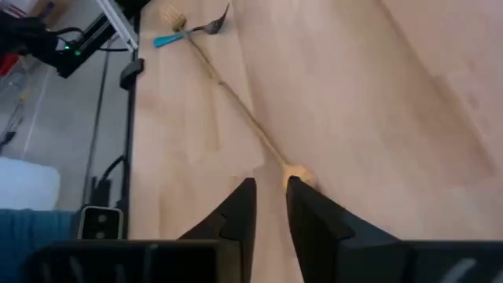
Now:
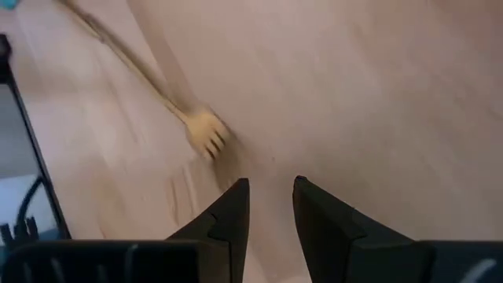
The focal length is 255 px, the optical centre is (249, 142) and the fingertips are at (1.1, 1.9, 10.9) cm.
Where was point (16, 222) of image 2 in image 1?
[101, 179]
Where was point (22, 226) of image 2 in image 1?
[104, 182]
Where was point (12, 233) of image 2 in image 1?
[96, 184]
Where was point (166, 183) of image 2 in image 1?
[230, 180]
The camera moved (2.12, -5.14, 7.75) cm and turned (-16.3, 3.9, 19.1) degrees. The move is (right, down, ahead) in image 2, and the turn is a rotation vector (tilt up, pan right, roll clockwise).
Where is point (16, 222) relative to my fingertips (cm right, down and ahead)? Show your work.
In image 1: (101, 179)
Lens distortion: small
With the camera's turn undone = (101, 179) rotated by (16.3, -3.9, -19.1) degrees = (90, 157)
Disparity in x = 90 - 16 = 74 px
Pixels from centre = 90 - 249 = -159 px
Depth = (focal length * move right - pixels from centre * move ahead) / disparity = (255 * 2.12 - (-159) * 7.75) / 74 = (540.6 - (-1232.25)) / 74 = 1772.85 / 74 = 24.0 cm
Right of the camera ≈ -22.2 cm
Down from the camera ≈ 7.6 cm
Offset = (right, down, depth) - fingertips = (-22.2, 7.6, 24.0) - (1.1, 1.9, 10.9) = (-23.3, 5.7, 13.1) cm
Between the fingers? no
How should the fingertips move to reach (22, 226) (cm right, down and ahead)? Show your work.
In image 1: (104, 182)
Lens distortion: small
With the camera's turn undone = (104, 182) rotated by (16.3, -3.9, -19.1) degrees = (95, 159)
Disparity in x = 95 - 22 = 73 px
Pixels from centre = 95 - 249 = -154 px
Depth = (focal length * move right - pixels from centre * move ahead) / disparity = (255 * 2.12 - (-154) * 7.75) / 73 = (540.6 - (-1193.5)) / 73 = 1734.1 / 73 = 23.8 cm
Right of the camera ≈ -21.5 cm
Down from the camera ≈ 7.8 cm
Offset = (right, down, depth) - fingertips = (-21.5, 7.8, 23.8) - (1.1, 1.9, 10.9) = (-22.6, 5.9, 12.9) cm
Between the fingers? no
